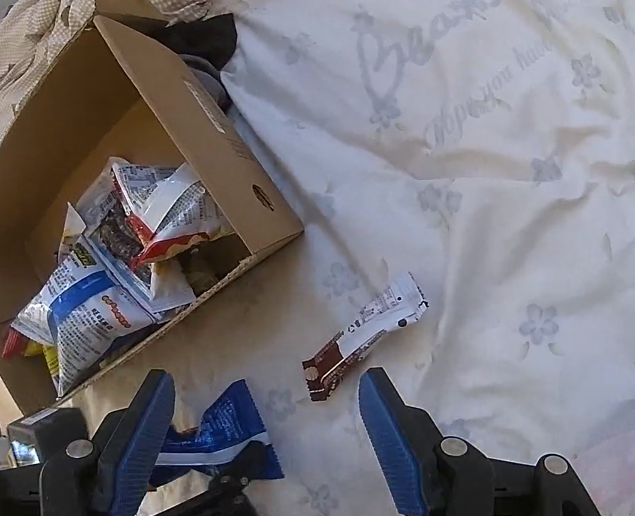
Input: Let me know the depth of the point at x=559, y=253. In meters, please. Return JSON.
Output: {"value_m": 0.164}
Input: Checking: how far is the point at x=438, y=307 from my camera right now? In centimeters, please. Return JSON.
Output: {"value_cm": 19.0}
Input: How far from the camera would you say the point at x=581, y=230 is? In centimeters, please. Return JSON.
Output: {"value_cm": 15.8}
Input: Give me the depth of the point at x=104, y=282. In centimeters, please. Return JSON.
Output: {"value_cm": 23.8}
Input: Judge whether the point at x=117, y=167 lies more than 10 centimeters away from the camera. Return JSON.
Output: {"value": true}
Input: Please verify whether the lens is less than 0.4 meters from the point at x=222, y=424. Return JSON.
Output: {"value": true}
